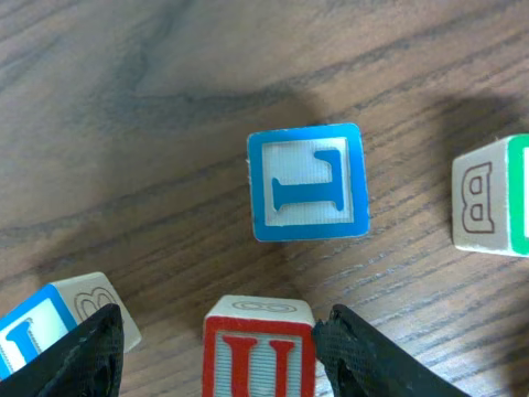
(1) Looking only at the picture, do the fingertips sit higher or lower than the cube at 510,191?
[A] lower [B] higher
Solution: [A]
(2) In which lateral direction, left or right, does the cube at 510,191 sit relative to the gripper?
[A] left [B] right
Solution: [B]
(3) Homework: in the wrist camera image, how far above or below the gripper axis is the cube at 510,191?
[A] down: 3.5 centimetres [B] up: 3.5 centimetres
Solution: [B]
